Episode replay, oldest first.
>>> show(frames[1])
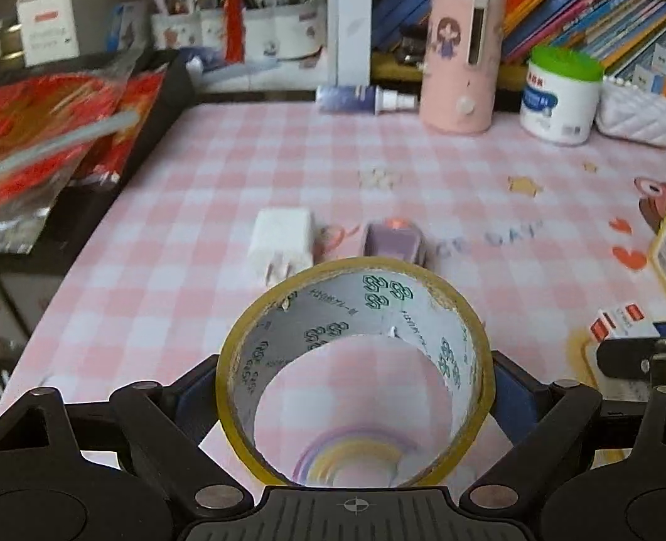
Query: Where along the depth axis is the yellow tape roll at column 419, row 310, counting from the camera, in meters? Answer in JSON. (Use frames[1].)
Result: {"estimate_m": 0.155}
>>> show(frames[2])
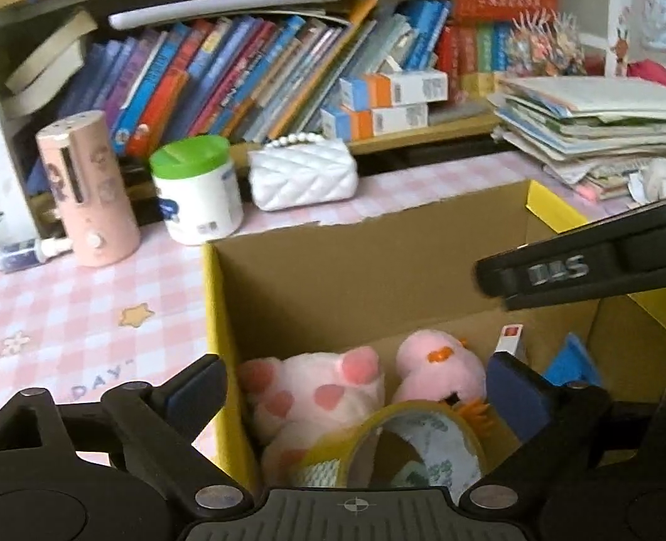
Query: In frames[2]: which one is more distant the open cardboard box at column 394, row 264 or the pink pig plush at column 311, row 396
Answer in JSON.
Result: {"estimate": "open cardboard box"}
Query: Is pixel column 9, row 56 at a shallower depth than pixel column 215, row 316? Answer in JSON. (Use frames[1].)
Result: {"estimate": false}
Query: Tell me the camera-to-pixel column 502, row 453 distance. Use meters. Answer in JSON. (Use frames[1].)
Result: {"estimate_m": 0.224}
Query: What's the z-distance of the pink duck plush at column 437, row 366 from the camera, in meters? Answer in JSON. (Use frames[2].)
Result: {"estimate_m": 0.275}
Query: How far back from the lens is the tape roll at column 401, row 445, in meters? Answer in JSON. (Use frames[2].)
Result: {"estimate_m": 0.259}
